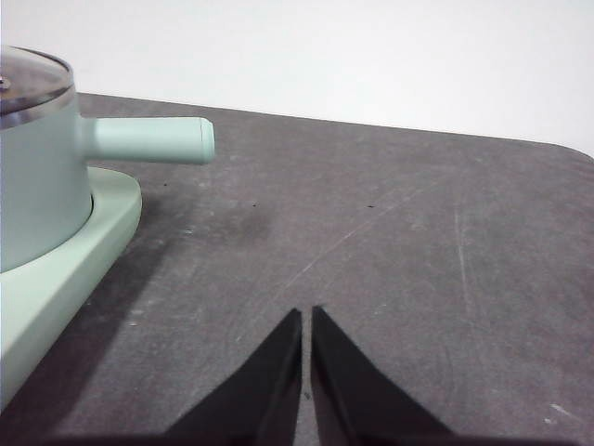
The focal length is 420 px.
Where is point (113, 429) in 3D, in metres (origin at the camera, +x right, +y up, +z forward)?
(-0.100, -0.109, 0.221)

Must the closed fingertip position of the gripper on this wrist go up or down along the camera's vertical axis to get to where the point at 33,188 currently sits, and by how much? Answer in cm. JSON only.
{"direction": "up", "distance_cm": 4.8}

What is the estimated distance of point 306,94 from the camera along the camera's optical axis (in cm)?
69.3

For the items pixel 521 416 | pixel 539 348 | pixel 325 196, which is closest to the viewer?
pixel 521 416

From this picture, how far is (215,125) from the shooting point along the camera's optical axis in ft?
2.078

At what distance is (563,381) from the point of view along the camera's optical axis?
277mm

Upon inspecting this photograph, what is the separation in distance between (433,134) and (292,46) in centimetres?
27.1

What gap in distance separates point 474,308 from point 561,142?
51.1 cm

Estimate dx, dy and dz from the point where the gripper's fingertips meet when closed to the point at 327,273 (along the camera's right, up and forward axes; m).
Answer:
(0.018, -0.014, 0.229)

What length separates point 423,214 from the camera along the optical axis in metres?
0.458

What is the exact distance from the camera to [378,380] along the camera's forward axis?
0.082 metres

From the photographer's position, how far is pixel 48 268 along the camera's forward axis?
0.241 metres

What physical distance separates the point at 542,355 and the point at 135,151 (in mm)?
310

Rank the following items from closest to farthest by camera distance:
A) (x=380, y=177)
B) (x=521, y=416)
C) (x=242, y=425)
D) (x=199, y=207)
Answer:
(x=242, y=425) < (x=521, y=416) < (x=199, y=207) < (x=380, y=177)

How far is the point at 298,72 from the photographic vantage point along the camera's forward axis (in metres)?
0.677

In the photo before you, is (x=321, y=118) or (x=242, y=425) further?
(x=321, y=118)

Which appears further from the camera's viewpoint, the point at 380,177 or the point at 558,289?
the point at 380,177

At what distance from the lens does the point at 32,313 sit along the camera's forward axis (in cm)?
21.1

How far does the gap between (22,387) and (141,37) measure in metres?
0.588

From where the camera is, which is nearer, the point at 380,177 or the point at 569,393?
the point at 569,393

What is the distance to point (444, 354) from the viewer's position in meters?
0.288

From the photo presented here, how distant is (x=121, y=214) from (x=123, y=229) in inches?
0.45

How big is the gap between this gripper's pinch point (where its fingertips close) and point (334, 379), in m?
0.041

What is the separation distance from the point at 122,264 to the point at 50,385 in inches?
4.48

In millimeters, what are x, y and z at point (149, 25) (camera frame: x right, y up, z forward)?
(-242, 307, 658)

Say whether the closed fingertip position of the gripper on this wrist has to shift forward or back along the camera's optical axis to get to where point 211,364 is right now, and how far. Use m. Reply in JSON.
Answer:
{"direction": "forward", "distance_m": 0.139}

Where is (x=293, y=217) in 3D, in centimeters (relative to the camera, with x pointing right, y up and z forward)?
(-1.1, 0.4, 42.5)
